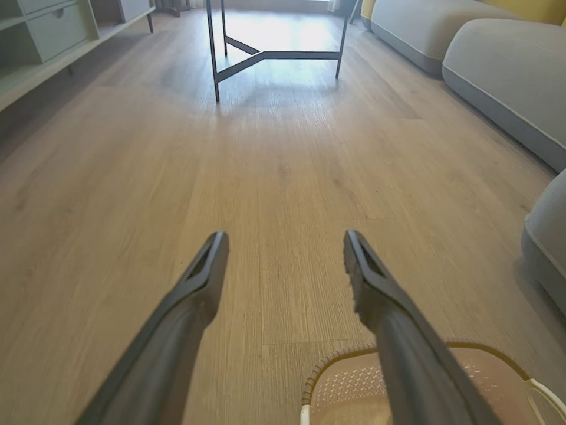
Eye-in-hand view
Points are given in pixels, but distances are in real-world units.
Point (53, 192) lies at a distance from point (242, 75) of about 1.045m.
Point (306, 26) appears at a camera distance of 2.388m.
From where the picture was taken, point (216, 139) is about 1.036m away.
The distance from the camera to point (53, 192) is 0.814m.
